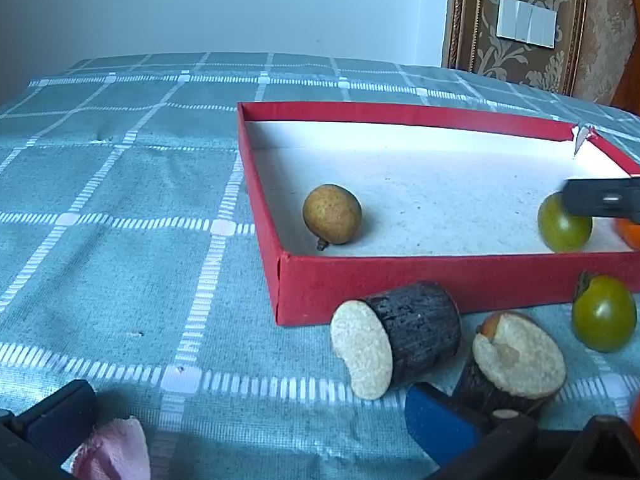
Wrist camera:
Question: From the camera's view, which side of the green fruit @ (565,232) should I push, right or left, to slide it toward the small brown round fruit @ (333,215)?
Answer: Right.

Question: In a left-right flipped copy of this picture, which side would the green fruit @ (565,232) be on relative to the small brown round fruit @ (333,215), left or right?
Answer: Left.

Question: After spinning the image a full circle, would the pink cloth @ (112,460) lie right or left of centre?
Answer: Left.

